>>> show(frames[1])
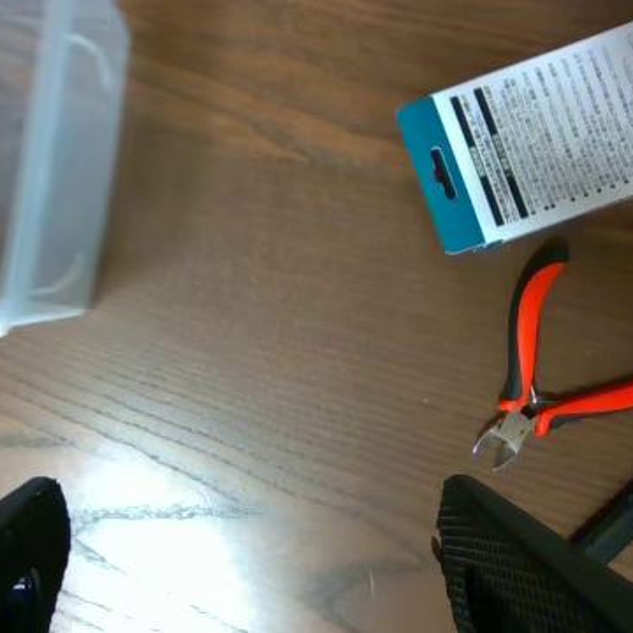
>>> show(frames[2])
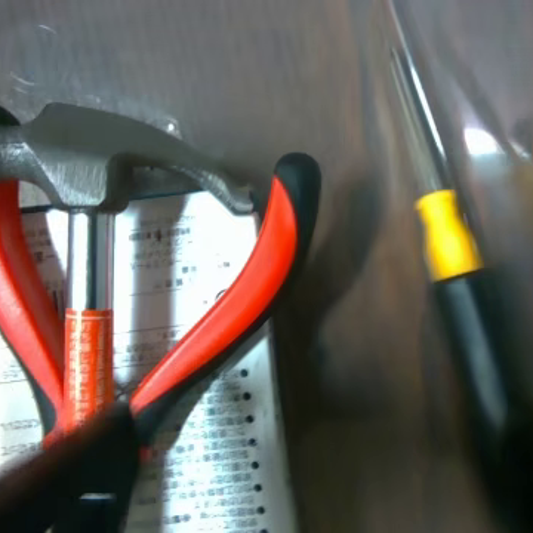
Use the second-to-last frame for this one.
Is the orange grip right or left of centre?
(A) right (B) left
A
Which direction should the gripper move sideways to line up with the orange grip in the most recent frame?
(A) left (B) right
A
